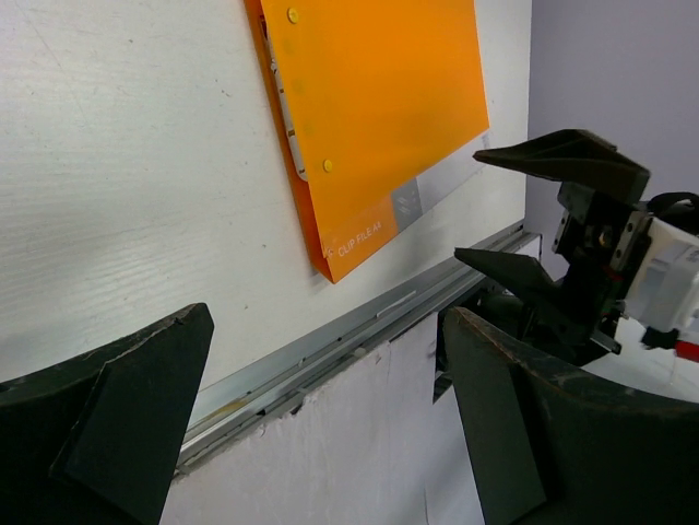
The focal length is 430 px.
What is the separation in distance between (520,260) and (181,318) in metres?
0.327

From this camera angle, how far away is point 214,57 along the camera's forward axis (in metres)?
0.217

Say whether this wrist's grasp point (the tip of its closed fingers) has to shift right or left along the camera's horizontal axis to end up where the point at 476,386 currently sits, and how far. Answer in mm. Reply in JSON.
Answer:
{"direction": "right", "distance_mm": 41}

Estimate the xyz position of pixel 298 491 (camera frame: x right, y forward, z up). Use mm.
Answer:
(-31, 309, -163)

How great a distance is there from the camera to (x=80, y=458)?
78 millimetres

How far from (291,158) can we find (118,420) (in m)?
0.201

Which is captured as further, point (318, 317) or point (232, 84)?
point (318, 317)

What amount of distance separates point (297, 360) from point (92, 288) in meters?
0.162

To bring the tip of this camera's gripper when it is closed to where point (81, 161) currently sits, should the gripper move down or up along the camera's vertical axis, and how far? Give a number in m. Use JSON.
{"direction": "up", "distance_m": 0.060}

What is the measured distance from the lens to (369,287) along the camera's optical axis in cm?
35.1

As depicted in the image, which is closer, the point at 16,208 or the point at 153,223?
the point at 16,208

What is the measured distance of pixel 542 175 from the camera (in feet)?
1.018

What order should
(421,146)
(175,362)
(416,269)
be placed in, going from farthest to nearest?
(416,269) > (421,146) > (175,362)

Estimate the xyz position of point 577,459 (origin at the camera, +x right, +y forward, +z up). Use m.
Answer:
(0.036, 0.065, -0.030)

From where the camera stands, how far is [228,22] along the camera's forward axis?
0.221 metres

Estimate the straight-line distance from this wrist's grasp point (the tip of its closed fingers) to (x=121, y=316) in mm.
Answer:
106

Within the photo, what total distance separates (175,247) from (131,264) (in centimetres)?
2.3

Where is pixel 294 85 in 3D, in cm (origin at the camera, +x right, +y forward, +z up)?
(-2.7, 24.7, 10.4)

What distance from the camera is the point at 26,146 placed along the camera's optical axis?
0.523 ft

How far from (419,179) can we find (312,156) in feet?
0.441

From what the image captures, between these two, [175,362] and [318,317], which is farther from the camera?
[318,317]

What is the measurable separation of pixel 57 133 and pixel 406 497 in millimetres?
462

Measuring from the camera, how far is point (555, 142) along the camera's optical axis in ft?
1.079

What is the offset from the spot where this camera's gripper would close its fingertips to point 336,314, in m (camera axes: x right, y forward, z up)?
(0.002, 0.173, -0.019)

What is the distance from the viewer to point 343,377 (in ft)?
1.092

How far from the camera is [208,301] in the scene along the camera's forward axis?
0.231 m

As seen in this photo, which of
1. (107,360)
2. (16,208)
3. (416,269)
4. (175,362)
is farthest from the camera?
(416,269)
